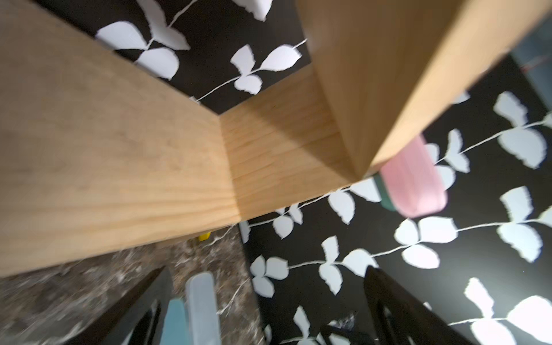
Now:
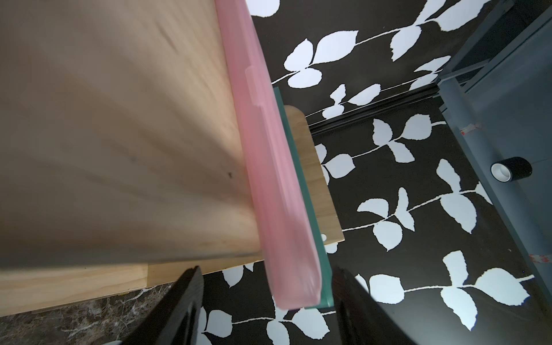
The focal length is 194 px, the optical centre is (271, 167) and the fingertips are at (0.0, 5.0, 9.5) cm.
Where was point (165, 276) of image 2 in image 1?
[253, 212]
